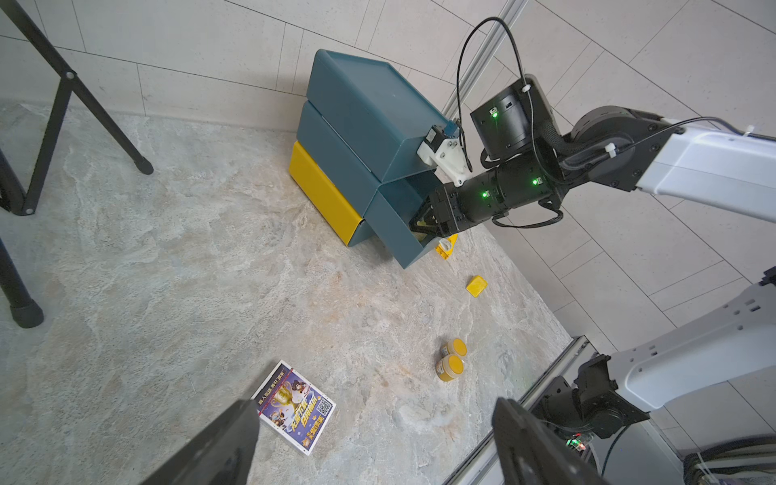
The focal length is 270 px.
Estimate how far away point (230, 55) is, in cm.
47.0
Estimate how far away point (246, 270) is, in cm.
38.5
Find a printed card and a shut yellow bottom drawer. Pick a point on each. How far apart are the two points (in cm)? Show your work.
Printed card: at (294, 407), depth ≈ 31.6 cm
Shut yellow bottom drawer: at (323, 193), depth ≈ 48.3 cm
Difference in the image plane ≈ 26.6 cm
Depth difference = 48.3 - 31.6 = 16.7 cm
Straight-line distance = √(difference in the image plane² + depth difference²) = √(26.6² + 16.7²) = 31.4 cm
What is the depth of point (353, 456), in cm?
31.8
